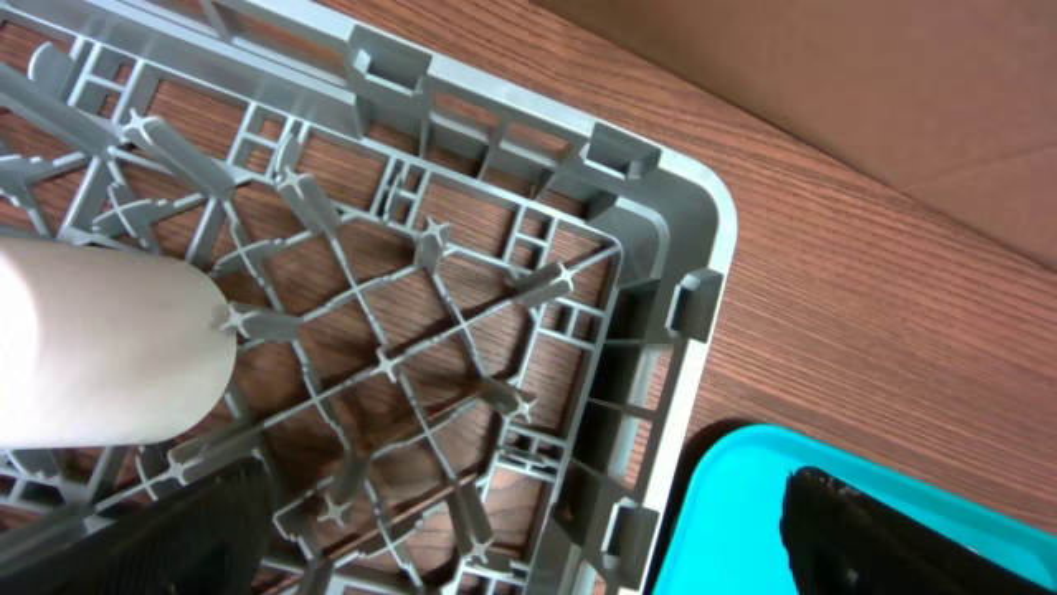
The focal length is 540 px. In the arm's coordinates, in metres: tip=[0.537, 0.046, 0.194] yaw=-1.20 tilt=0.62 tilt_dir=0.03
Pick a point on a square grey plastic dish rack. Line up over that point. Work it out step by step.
Square grey plastic dish rack: pixel (658, 222)
Spot straight below the gripper: (443, 406)
Offset right in the image ≈ 0.094 m
Offset up in the image ≈ 0.089 m
Image right, in the arm's axes = (cos(yaw), sin(yaw)) = (cos(-1.20), sin(-1.20)) = (0.362, -0.932)
Image up, in the arm's axes = (-sin(yaw), cos(yaw)) = (0.932, 0.362)
Move = offset right × image right + offset up × image up = 0.094 × (0.362, -0.932) + 0.089 × (0.932, 0.362) = (0.117, -0.055) m
Target = tip + move = (0.537, 0.046) + (0.117, -0.055) = (0.654, -0.009) m
Distance to move = √(0.117² + (-0.055)²) = 0.129 m
Lined up to begin with (within 0.02 m)? 0.129 ≥ 0.02, so no
